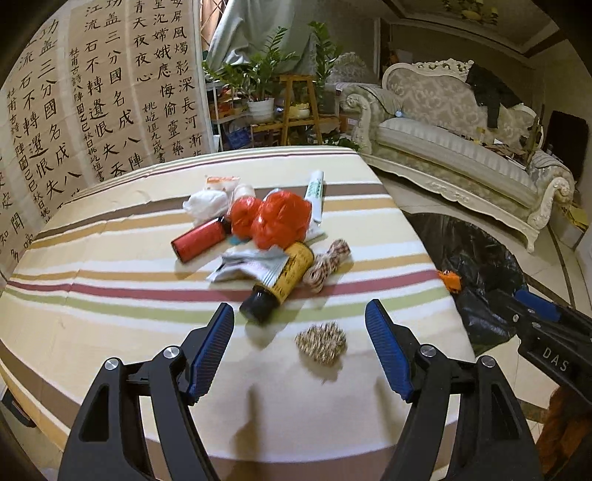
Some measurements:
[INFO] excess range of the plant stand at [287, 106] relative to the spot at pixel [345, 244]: 0.864 m
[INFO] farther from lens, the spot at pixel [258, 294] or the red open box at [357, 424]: red open box not visible
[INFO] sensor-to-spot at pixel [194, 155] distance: 0.972 m
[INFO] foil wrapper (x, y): [248, 265]
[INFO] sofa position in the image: [463, 141]
